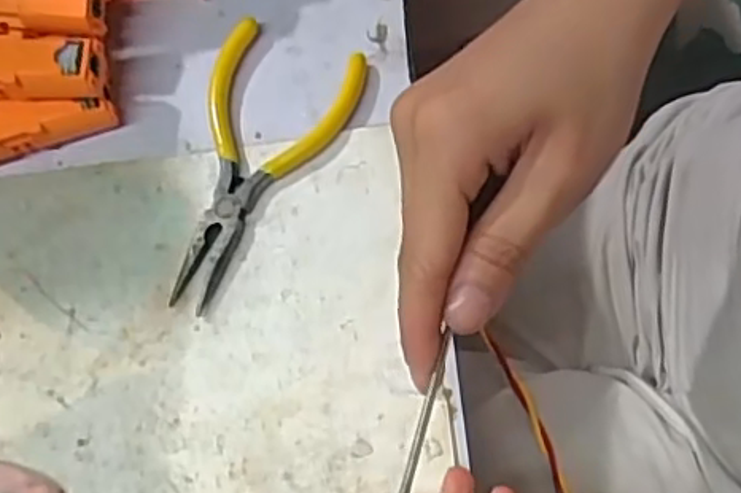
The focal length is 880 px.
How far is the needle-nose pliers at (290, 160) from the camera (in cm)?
36.8
